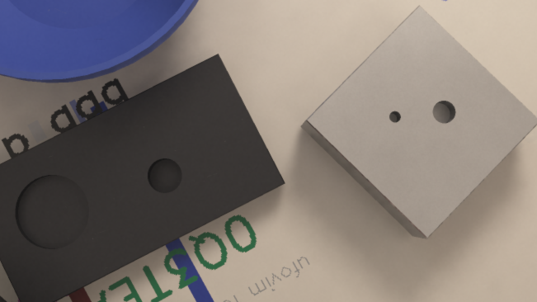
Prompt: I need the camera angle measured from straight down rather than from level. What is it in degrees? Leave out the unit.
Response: 4

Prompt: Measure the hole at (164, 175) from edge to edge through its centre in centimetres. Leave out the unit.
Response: 1.6

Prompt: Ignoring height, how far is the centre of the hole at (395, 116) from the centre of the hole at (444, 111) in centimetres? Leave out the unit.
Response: 2.1

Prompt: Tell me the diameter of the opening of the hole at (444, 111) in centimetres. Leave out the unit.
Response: 1.0

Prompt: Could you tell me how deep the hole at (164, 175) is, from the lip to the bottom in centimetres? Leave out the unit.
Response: 1.2

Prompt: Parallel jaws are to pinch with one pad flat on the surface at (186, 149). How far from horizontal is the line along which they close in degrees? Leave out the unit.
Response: 90

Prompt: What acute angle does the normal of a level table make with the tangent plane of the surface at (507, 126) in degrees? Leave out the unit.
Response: 90

